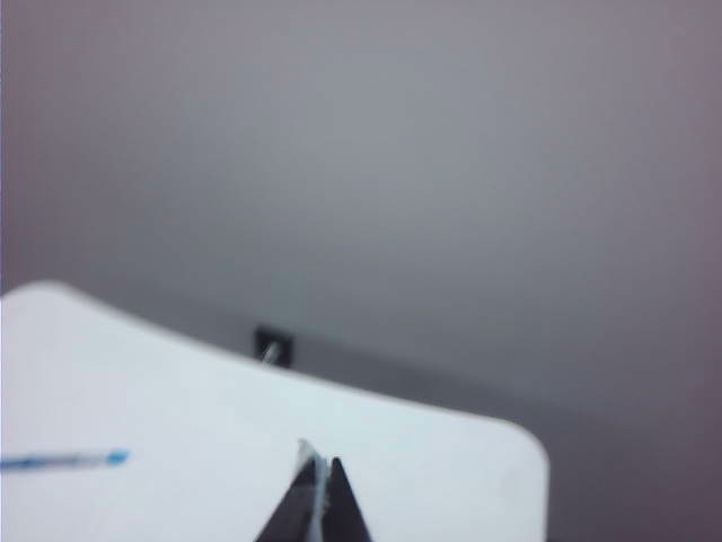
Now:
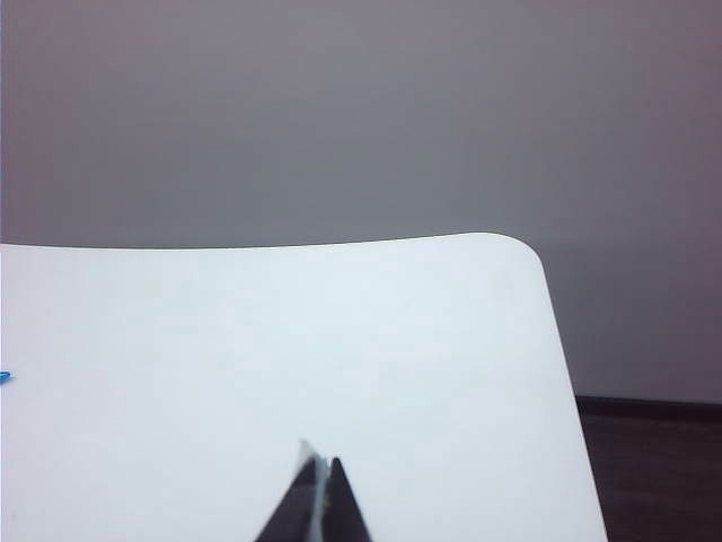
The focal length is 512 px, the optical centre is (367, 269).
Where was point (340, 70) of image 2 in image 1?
[432, 232]
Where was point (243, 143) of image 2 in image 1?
[336, 261]
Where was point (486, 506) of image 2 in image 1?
out of view
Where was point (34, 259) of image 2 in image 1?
[166, 347]
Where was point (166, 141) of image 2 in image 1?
[275, 242]
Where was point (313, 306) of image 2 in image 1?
[369, 459]
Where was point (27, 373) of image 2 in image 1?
[152, 457]
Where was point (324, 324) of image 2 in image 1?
[375, 480]
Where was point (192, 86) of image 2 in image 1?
[310, 211]
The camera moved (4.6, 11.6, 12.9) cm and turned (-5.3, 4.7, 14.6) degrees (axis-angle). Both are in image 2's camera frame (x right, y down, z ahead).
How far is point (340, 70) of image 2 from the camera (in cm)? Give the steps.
Same point in image 1: (432, 232)
Lens distortion: small
With the camera's turn undone = (432, 232) rotated by (5.3, -4.7, -14.6) degrees = (373, 175)
Shift in y = 175 - 70 = 105 px
Pixels from centre = 175 - 269 = -94 px
Depth = (focal length * move down - pixels from centre * move ahead) / shift = (512 * 11.6 - (-94) * 12.9) / 105 = (5939.2 - (-1212.6)) / 105 = 7151.8 / 105 = 68.1 cm
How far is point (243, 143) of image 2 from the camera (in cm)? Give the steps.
Same point in image 1: (336, 261)
Lens distortion: small
With the camera's turn undone = (336, 261) rotated by (5.3, -4.7, -14.6) degrees = (287, 227)
Shift in y = 227 - 143 = 84 px
Pixels from centre = 227 - 269 = -42 px
Depth = (focal length * move down - pixels from centre * move ahead) / shift = (512 * 11.6 - (-42) * 12.9) / 84 = (5939.2 - (-541.8)) / 84 = 6481 / 84 = 77.2 cm
